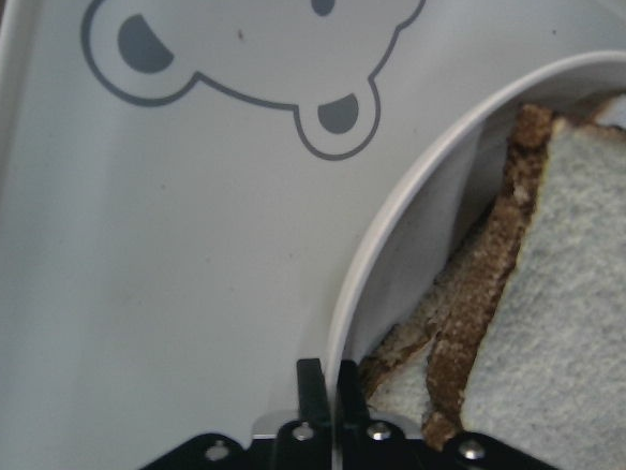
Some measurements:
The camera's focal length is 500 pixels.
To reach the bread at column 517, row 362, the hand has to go right.
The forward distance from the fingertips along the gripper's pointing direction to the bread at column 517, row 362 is 0.6 cm.
